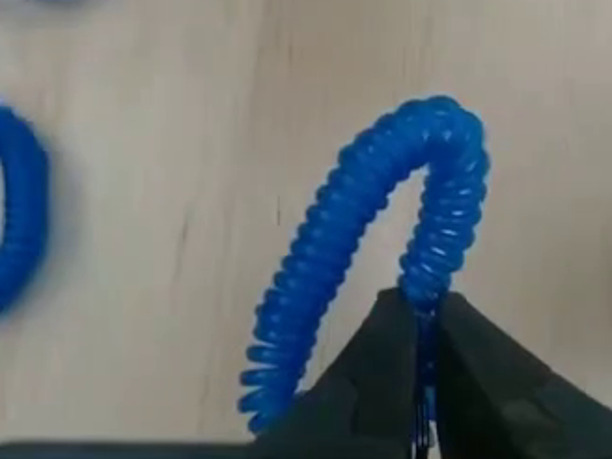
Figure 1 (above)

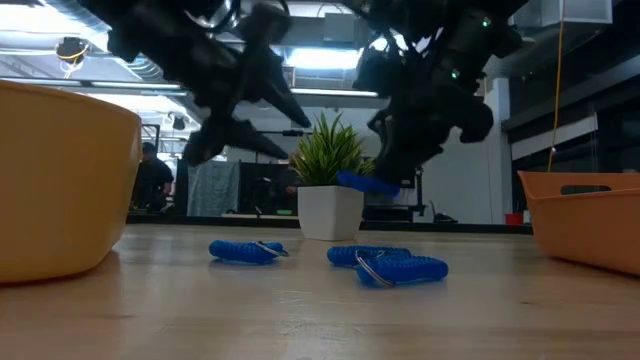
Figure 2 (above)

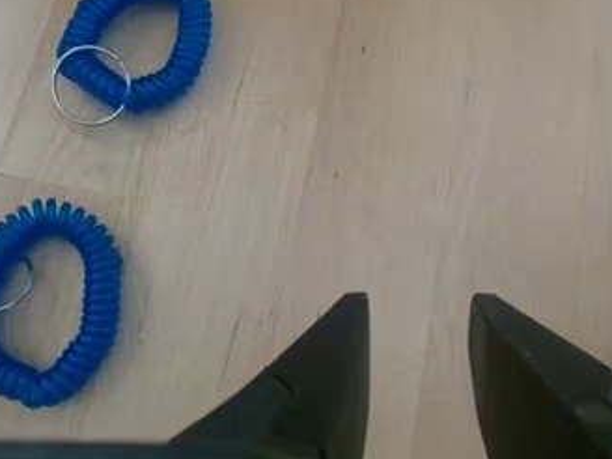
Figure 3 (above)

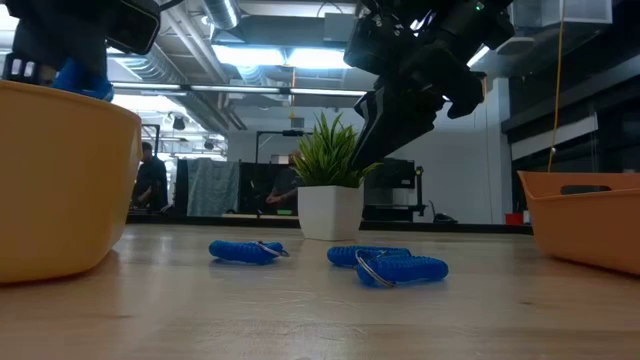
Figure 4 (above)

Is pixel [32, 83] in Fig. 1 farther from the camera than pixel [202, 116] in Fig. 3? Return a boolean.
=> False
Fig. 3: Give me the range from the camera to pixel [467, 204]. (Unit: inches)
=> Around 7.8 in
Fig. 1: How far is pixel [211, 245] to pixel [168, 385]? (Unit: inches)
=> Around 1.5 in
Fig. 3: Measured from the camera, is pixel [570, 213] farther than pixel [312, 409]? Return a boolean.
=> True
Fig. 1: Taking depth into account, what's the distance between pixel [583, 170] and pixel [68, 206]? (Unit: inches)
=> Around 5.7 in
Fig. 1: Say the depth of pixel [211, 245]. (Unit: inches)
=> Around 6.4 in
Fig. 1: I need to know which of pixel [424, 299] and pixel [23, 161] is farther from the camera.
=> Pixel [23, 161]
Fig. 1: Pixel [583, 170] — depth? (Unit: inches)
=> Around 6.8 in
